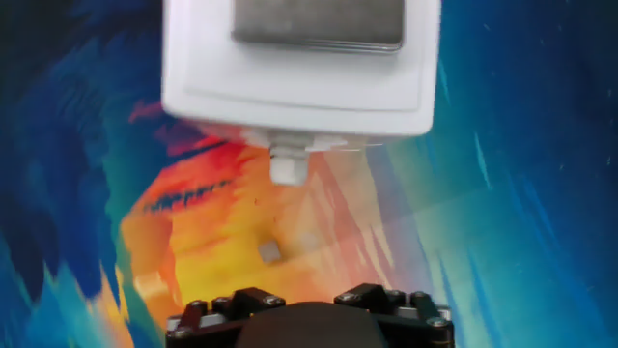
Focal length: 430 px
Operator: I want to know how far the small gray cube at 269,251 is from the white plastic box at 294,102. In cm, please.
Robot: 23.0 cm
